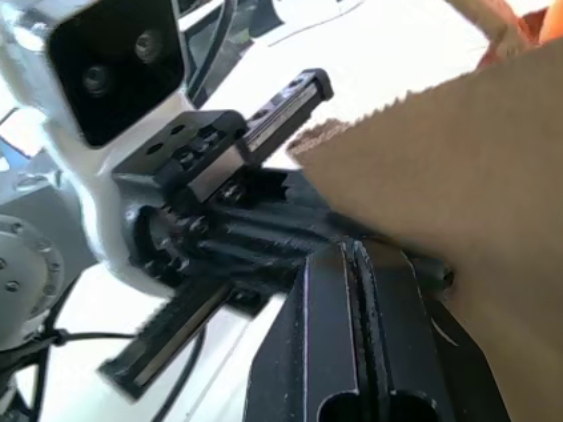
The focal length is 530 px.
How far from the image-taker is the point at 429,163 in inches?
3.29

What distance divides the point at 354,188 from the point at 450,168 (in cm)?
2.3

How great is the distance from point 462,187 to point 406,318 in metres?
0.026

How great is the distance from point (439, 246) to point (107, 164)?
0.103m

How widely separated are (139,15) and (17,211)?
101 millimetres

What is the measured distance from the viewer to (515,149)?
2.79 inches

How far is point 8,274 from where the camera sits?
0.205m

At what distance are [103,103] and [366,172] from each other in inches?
3.16

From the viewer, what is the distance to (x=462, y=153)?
0.078m

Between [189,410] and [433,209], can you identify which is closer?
[433,209]

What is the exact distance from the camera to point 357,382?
0.060 metres

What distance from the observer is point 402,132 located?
8.3 centimetres

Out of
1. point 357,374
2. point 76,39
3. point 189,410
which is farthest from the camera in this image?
point 189,410

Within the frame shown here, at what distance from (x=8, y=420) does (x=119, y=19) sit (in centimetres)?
22.5

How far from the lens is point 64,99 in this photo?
0.131 m

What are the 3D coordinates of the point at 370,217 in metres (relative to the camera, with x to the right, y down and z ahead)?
(0.017, 0.001, 0.102)

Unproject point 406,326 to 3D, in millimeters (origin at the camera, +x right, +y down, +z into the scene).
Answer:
(16, 15, 67)

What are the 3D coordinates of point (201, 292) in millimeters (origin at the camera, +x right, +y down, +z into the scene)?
(-22, 23, 149)

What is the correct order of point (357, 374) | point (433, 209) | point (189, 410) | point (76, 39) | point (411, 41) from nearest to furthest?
point (357, 374) → point (433, 209) → point (76, 39) → point (189, 410) → point (411, 41)

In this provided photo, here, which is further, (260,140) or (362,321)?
(260,140)

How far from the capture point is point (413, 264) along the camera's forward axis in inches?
3.51

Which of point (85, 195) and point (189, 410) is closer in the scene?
point (85, 195)

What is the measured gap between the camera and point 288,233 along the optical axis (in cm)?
12.8
